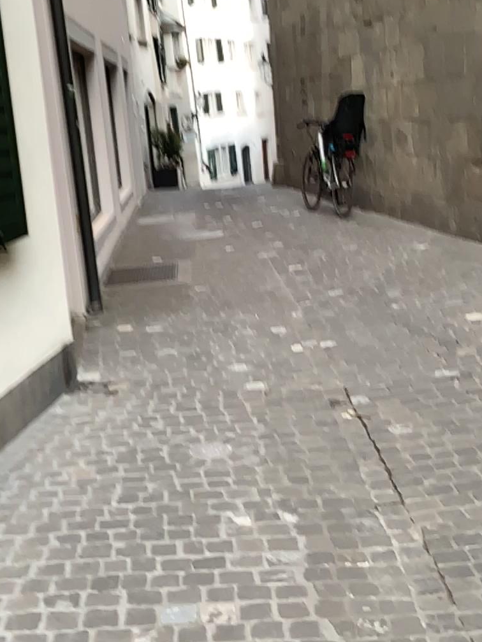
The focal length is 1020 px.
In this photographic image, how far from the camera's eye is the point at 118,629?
2.90 m

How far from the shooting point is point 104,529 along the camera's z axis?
11.7 feet

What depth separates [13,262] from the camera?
4.73 m

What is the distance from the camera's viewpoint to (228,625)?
292cm

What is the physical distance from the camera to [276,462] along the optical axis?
4.15 m

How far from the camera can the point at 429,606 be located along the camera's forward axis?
299cm

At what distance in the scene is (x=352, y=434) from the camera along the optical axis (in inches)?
174

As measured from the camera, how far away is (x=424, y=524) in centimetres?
350
